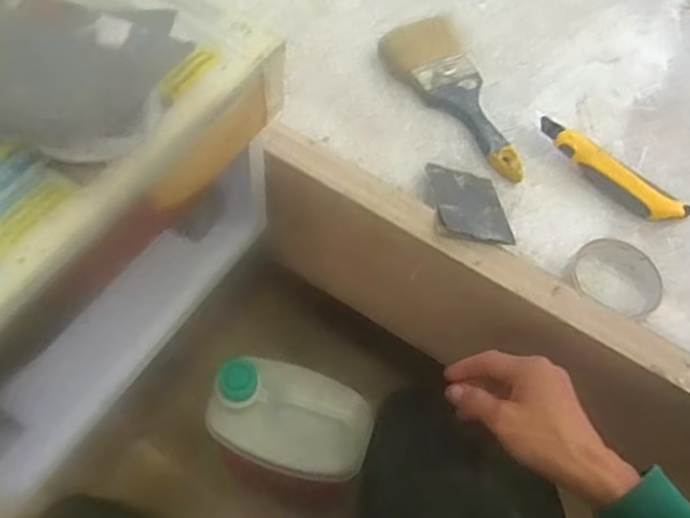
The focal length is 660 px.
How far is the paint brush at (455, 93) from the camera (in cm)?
69.6
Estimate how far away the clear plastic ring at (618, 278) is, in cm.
60.4
